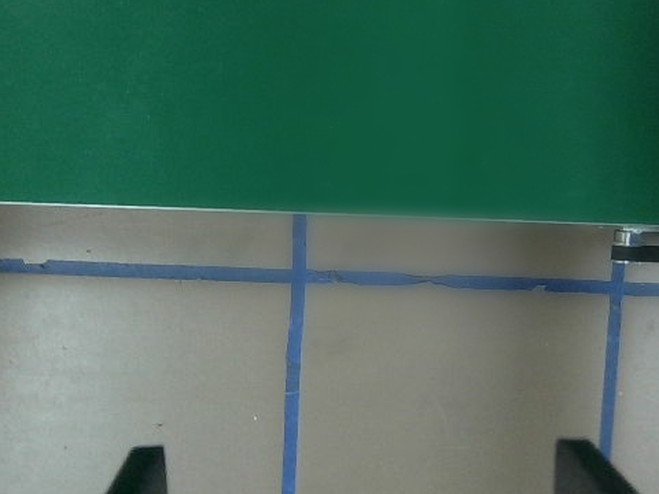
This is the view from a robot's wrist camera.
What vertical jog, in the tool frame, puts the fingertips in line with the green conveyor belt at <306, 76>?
That's 12.1 centimeters up, gripper frame.
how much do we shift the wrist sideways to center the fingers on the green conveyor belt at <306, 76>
I'd say 1.4 centimeters left.
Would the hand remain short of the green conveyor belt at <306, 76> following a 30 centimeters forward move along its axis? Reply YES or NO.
NO.
